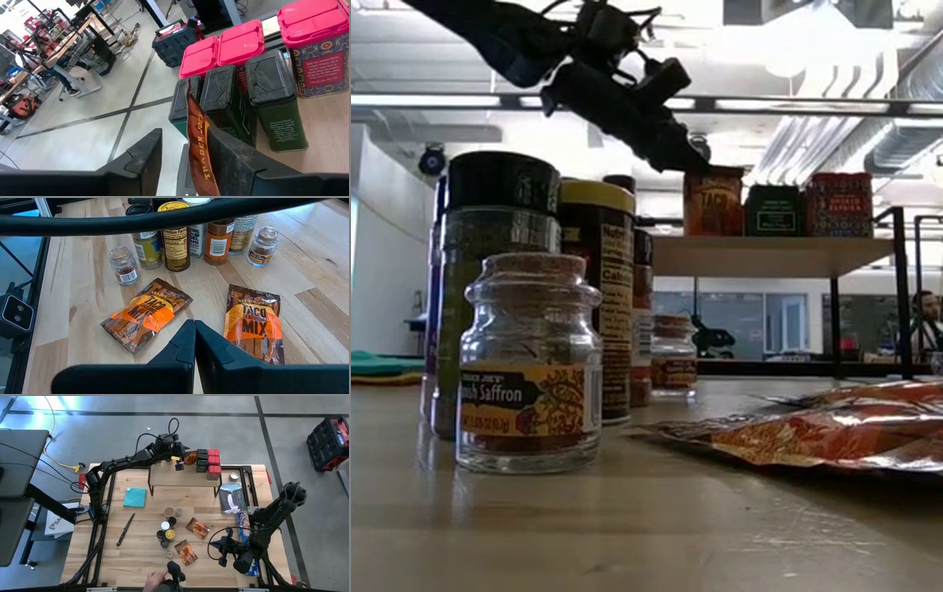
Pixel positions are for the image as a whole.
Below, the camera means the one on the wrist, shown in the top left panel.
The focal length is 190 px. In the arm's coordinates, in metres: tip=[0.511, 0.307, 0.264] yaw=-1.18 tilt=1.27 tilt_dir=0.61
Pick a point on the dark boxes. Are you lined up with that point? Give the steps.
Dark boxes: pixel (236, 98)
Where the gripper would land if it went straight down: (212, 161)
Error right in the image: about 0.031 m
Error up in the image: about 0.059 m
Image right, in the arm's axes = (cos(yaw), sin(yaw)) = (cos(-1.18), sin(-1.18)) = (0.381, -0.925)
Image up, in the arm's axes = (-sin(yaw), cos(yaw)) = (0.925, 0.381)
Move = error right * image right + error up * image up = 0.031 * (0.381, -0.925) + 0.059 * (0.925, 0.381) = (0.066, -0.006) m
Goal = tip + move = (0.511, 0.307) + (0.066, -0.006) = (0.577, 0.301) m
Distance to move = sqrt(0.066^2 + (-0.006)^2) = 0.066 m
Lined up (within 0.02 m)? 0.066 >= 0.02, so no
